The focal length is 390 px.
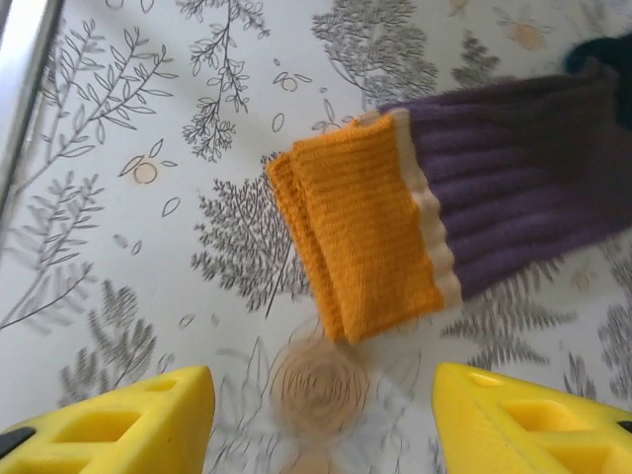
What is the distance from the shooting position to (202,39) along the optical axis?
144 mm

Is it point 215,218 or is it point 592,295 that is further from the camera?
point 592,295

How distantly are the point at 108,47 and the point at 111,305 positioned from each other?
0.089 m

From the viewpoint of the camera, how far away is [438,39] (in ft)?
0.578

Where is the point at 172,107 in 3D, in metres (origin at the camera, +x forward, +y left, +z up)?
(0.138, 0.053, 0.047)

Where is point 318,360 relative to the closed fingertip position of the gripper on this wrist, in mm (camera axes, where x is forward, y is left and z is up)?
(53, 1, -11)

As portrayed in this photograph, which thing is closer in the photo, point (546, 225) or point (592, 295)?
point (546, 225)

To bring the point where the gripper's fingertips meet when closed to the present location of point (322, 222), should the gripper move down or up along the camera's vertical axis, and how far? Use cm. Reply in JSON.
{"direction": "up", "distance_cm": 4.1}

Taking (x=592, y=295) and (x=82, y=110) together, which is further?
(x=592, y=295)

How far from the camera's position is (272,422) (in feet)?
0.456

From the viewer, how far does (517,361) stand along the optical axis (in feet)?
0.570

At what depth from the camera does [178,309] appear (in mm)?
133

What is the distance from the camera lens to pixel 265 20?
0.152 m

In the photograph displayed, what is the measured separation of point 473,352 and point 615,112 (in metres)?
0.137

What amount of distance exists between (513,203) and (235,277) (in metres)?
0.122

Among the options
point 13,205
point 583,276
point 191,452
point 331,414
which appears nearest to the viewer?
point 191,452

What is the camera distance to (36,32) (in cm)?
12.7

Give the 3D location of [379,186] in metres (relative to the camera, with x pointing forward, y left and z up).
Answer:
(0.144, -0.023, 0.019)

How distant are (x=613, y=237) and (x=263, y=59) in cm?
19.5

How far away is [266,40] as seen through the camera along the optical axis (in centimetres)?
15.1

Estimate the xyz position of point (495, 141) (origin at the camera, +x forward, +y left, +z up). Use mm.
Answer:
(165, -76, 41)

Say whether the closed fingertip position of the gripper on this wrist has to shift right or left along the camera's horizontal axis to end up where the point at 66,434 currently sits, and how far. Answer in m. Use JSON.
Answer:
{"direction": "left", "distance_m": 0.043}

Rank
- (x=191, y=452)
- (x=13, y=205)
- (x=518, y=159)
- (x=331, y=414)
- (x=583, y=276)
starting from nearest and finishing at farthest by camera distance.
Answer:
(x=191, y=452) → (x=13, y=205) → (x=331, y=414) → (x=518, y=159) → (x=583, y=276)

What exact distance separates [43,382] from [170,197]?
70 millimetres

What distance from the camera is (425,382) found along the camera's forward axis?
0.159 m

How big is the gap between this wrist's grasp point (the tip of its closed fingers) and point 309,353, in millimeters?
53

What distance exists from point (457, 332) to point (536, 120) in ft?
0.331
